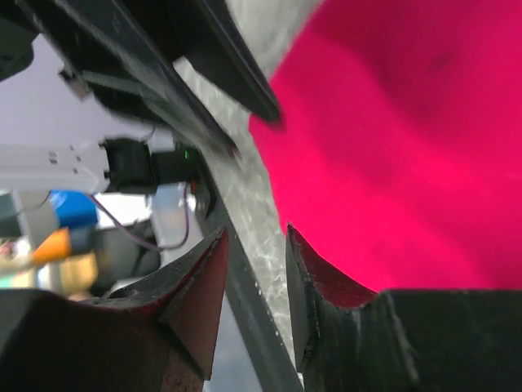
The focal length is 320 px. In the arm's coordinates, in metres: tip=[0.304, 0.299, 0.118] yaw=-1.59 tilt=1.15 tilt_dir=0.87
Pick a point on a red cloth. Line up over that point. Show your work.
Red cloth: pixel (392, 161)
Spot straight below the gripper: (398, 204)
Gap right in the picture ≈ -0.006 m
Gap up in the picture ≈ 0.026 m
Picture right, in the arm's axes = (cos(yaw), sin(yaw)) = (cos(-1.59), sin(-1.59)) = (-0.019, -1.000)
Picture up, in the arm's axes = (-sin(yaw), cos(yaw)) = (1.000, -0.019)
Move = gap right * picture right + gap up * picture up = -0.006 * (-0.019, -1.000) + 0.026 * (1.000, -0.019) = (0.026, 0.006) m
New position = tip + move = (0.304, 0.299) + (0.026, 0.006) = (0.330, 0.305) m
Distance to move = sqrt(0.026^2 + 0.006^2) = 0.027 m
Lined up before moving (within 0.02 m)? 0.027 >= 0.02, so no
